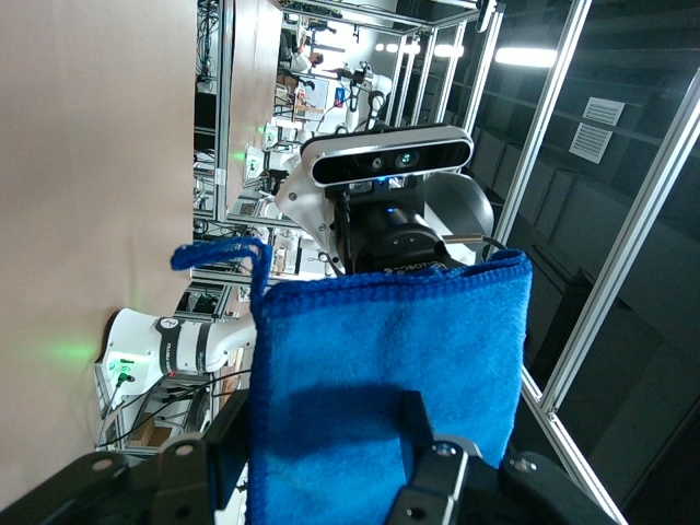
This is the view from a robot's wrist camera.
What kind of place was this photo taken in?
It looks like an indoor robotics lab or workshop with several robot arms and metal frames.
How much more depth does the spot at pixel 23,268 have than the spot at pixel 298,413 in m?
0.453
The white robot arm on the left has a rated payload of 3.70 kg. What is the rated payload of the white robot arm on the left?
3.70 kg
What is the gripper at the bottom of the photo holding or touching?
It appears to be holding a blue cloth.
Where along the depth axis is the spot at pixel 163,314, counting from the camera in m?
1.307
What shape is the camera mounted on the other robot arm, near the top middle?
It is a long, narrow bar with rounded ends.
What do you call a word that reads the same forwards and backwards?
A palindrome
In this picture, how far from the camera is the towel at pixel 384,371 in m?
0.151
